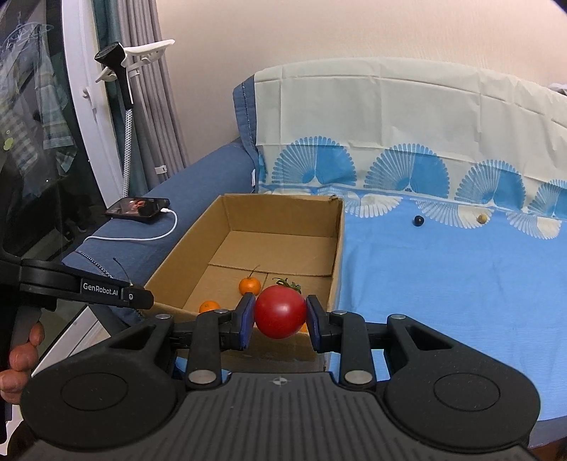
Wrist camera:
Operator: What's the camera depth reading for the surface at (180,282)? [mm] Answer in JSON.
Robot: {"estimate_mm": 462}
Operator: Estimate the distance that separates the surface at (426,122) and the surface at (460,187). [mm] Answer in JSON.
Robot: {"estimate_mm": 226}
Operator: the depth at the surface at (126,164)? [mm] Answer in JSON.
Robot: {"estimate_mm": 810}
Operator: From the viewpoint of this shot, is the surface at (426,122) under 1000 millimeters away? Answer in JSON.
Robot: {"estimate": true}
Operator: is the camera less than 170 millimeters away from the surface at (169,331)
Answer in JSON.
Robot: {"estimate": true}
